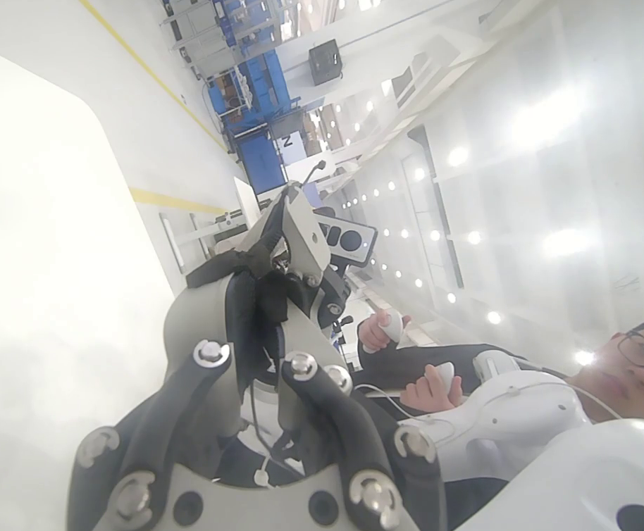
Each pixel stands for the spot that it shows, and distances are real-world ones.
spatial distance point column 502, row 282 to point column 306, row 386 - 601 centimetres
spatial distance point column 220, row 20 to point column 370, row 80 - 238 centimetres
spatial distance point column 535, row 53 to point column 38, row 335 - 557 centimetres
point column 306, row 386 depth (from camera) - 9 centimetres
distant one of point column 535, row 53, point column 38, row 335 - Point column 535, row 53
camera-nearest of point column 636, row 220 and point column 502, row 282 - Point column 636, row 220
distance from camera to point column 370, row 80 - 525 centimetres
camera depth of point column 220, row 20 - 449 centimetres
